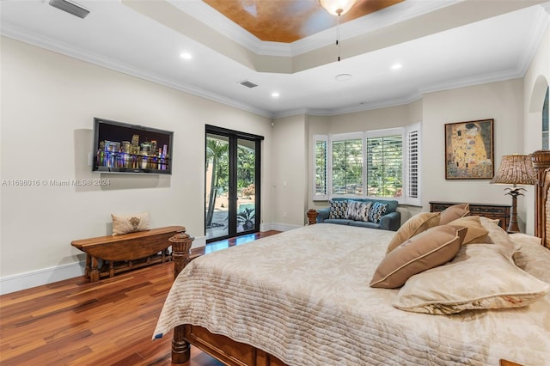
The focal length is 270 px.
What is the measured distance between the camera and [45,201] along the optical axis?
10.4ft

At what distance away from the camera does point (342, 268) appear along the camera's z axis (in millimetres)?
1649

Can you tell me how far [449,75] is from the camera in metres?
4.20

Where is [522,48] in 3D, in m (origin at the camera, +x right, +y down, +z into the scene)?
(3.10, -1.69, 3.37)

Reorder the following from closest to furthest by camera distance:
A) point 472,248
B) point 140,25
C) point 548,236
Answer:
1. point 472,248
2. point 548,236
3. point 140,25

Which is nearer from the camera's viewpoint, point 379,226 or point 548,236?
point 548,236

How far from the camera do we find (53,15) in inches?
108

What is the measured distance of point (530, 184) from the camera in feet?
8.48

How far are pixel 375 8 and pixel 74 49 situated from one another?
147 inches

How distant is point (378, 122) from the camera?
227 inches

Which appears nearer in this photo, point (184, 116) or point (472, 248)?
point (472, 248)

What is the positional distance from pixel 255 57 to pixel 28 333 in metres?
4.03

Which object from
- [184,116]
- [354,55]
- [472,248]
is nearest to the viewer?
[472,248]

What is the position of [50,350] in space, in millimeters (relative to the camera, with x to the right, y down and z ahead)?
(-1629, 1212, 1949)

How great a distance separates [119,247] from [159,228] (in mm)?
771

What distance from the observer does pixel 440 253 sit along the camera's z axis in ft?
4.01

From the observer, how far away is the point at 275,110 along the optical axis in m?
6.40

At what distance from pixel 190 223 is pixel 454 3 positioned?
4.75 meters

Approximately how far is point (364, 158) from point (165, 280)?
4.58 m

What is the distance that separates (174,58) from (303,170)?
11.6 ft

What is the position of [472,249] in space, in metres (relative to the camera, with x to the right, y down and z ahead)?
(0.96, 0.32, 1.31)

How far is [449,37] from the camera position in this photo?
10.2 ft

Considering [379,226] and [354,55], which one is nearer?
[354,55]
